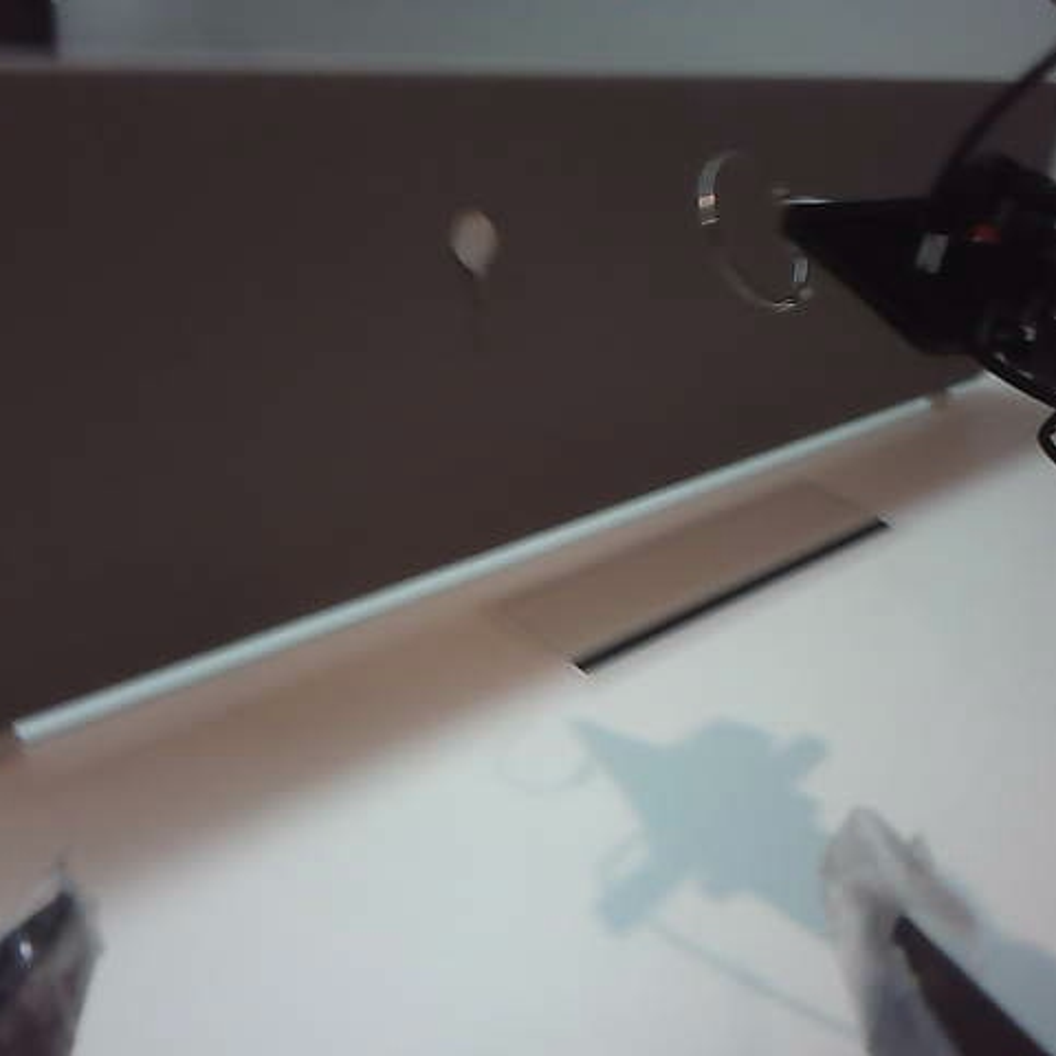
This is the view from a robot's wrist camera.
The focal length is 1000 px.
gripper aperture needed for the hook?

0.037 m

